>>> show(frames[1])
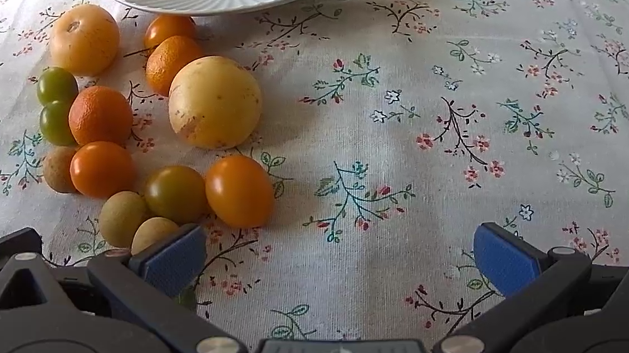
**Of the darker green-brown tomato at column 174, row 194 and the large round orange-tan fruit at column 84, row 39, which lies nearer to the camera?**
darker green-brown tomato

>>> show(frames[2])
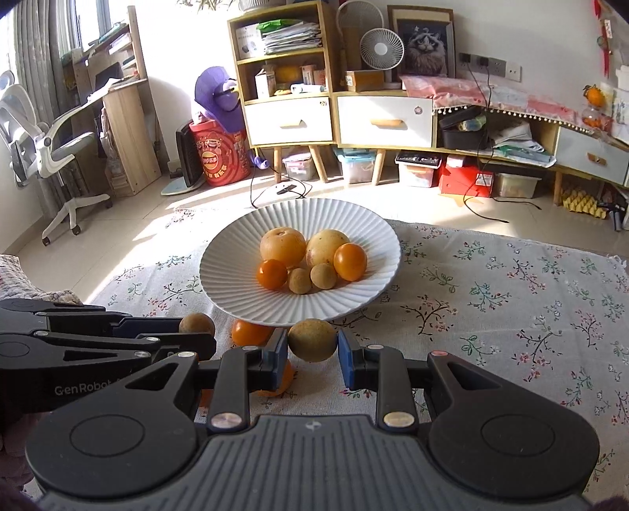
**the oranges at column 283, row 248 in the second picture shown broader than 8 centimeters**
no

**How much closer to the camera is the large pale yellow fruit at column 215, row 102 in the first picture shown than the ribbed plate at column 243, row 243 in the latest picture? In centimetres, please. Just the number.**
14.4

